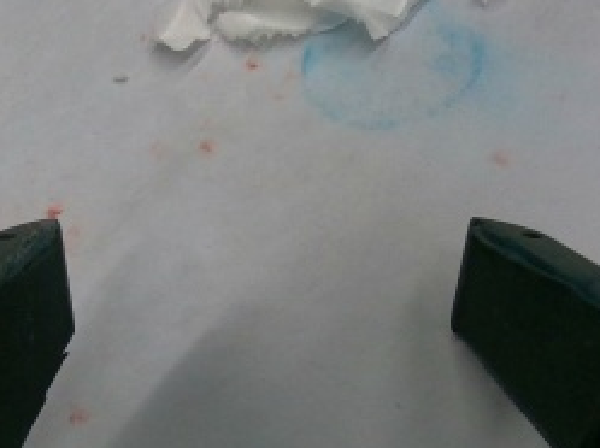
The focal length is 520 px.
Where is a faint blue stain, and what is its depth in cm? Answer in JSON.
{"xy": [386, 85], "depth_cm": 13.1}
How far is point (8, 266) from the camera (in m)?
0.080
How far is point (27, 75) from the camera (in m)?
0.171
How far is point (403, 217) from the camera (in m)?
0.115
